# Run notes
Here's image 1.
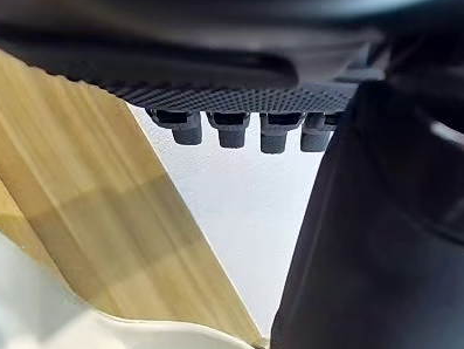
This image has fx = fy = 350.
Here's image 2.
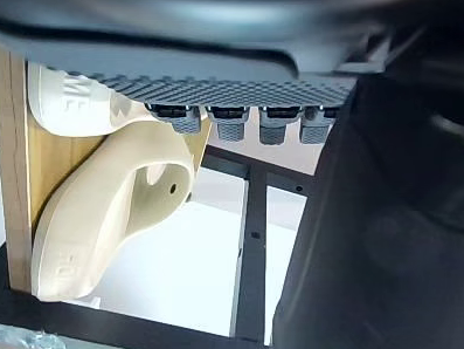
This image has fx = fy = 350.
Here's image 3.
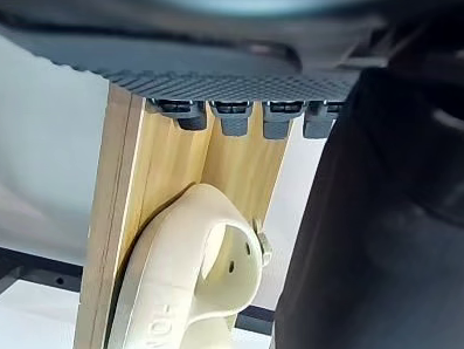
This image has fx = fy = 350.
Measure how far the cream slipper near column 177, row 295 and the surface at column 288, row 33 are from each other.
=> The real-world distance between the cream slipper near column 177, row 295 and the surface at column 288, row 33 is approximately 162mm.
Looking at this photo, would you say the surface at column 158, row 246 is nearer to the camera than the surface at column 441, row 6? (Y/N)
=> N
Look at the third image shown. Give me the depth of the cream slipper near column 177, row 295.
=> The distance between the camera and the cream slipper near column 177, row 295 comes out to 185mm.
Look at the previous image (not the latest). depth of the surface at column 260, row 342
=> Along the camera's viewing axis, the surface at column 260, row 342 is 262mm out.
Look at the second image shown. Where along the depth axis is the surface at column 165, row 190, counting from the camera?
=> The camera sees the surface at column 165, row 190 at a depth of 312mm.
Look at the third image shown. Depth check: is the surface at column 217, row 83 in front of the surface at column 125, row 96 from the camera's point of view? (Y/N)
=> Y
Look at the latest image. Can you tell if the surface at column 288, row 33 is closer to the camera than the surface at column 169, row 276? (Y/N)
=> Y
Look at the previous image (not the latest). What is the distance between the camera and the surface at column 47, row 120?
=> The depth of the surface at column 47, row 120 is 181mm.
